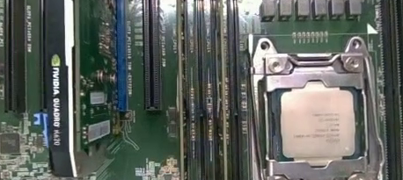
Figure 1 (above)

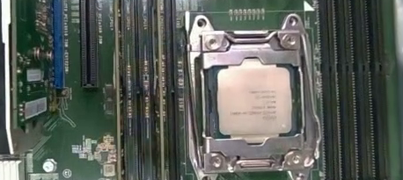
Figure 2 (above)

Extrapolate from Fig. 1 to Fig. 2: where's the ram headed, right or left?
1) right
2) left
2
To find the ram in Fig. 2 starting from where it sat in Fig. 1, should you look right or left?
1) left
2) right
1
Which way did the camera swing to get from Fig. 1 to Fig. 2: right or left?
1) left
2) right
2
